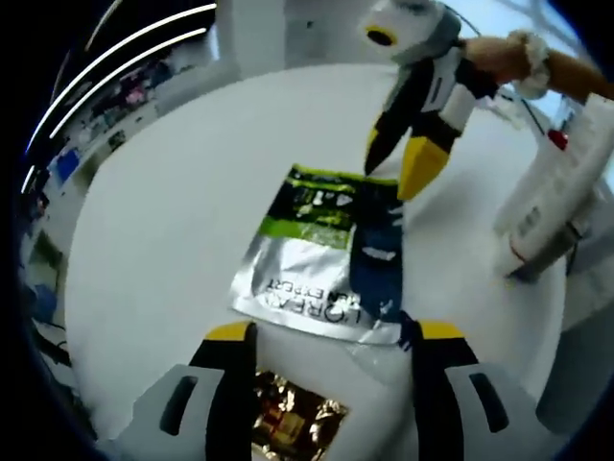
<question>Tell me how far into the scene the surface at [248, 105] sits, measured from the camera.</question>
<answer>381 mm or so.</answer>
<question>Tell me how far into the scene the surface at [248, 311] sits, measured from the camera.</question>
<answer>125 mm or so.</answer>
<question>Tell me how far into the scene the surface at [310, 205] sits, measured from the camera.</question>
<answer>179 mm or so.</answer>
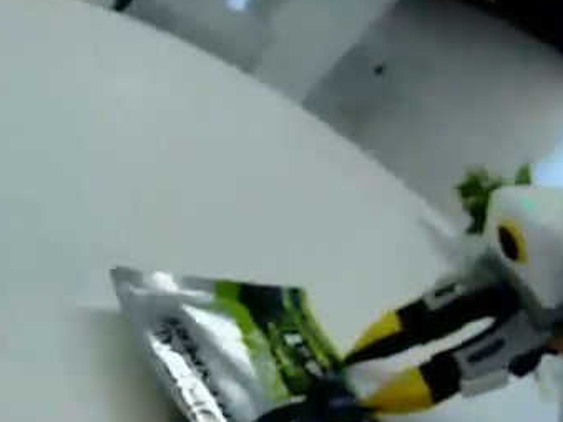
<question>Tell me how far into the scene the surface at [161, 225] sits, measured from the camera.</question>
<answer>217 mm or so.</answer>
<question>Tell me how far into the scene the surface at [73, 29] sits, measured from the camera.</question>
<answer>432 mm or so.</answer>
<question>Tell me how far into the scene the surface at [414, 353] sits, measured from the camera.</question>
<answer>317 mm or so.</answer>
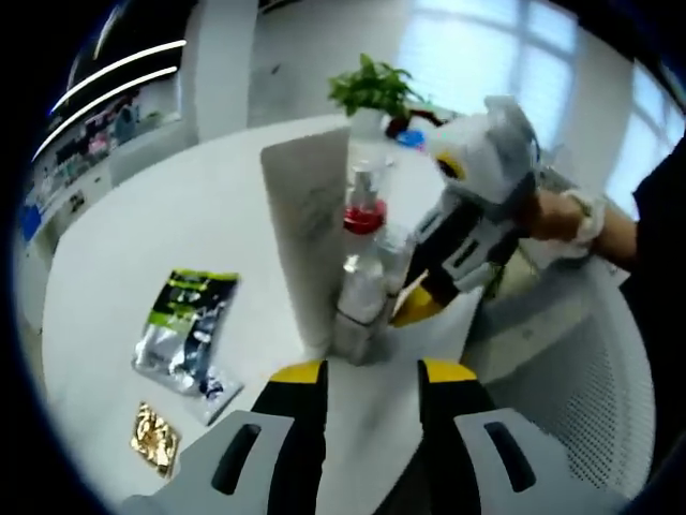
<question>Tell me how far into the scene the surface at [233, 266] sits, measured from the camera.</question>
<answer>266 mm or so.</answer>
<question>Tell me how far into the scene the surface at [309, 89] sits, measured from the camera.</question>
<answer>2049 mm or so.</answer>
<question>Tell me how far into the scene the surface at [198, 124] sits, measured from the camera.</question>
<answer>1594 mm or so.</answer>
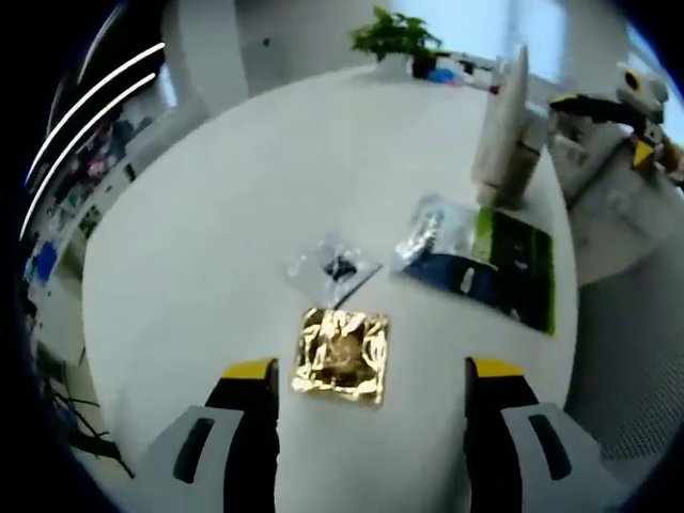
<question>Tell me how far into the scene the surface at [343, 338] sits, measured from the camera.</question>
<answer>153 mm or so.</answer>
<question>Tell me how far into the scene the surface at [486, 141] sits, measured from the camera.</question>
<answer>173 mm or so.</answer>
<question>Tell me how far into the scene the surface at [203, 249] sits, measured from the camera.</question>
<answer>213 mm or so.</answer>
